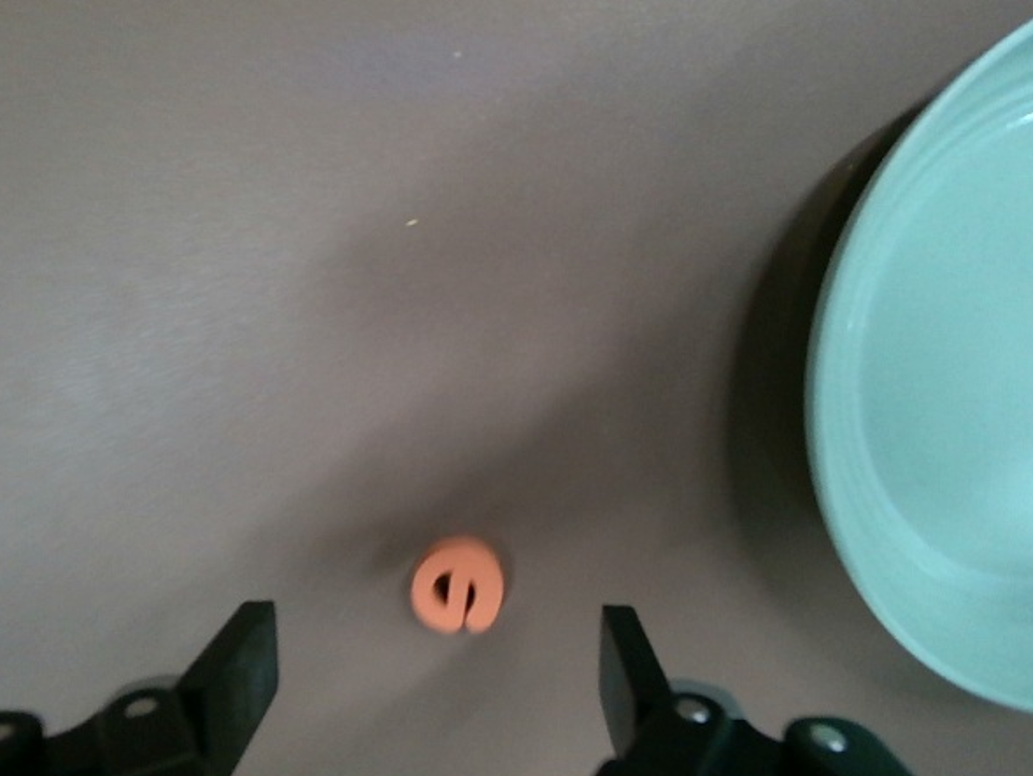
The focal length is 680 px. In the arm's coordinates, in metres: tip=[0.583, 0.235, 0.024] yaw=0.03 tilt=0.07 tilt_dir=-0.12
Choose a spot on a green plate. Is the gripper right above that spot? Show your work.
Green plate: at (960, 469)
Going straight down, the gripper lands at: (442, 588)
Offset right in the picture: about 0.151 m
Offset up in the picture: about 0.028 m
Picture right, in the arm's axes = (cos(yaw), sin(yaw)) = (cos(0.03), sin(0.03)) = (1.000, 0.030)
Picture up, in the arm's axes = (-sin(yaw), cos(yaw)) = (-0.030, 1.000)
Move = offset right * picture right + offset up * picture up = 0.151 * (1.000, 0.030) + 0.028 * (-0.030, 1.000) = (0.150, 0.033) m
Goal = tip + move = (0.583, 0.235) + (0.150, 0.033) = (0.733, 0.268) m
Distance to move = sqrt(0.150^2 + 0.033^2) = 0.154 m
Lined up (within 0.02 m)? 0.154 >= 0.02, so no
